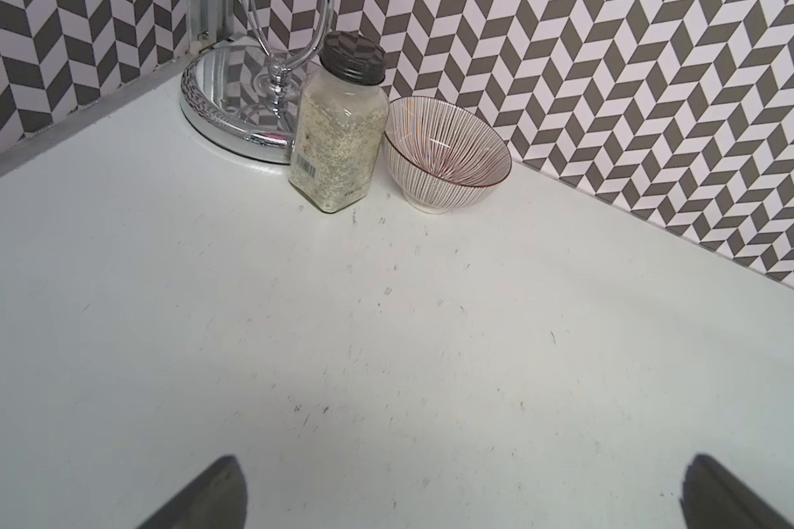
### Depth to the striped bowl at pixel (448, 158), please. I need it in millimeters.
415

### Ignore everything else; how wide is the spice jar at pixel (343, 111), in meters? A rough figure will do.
0.06

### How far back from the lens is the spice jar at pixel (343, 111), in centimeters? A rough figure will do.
29

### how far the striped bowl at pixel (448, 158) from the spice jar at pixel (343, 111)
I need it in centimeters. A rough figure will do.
14

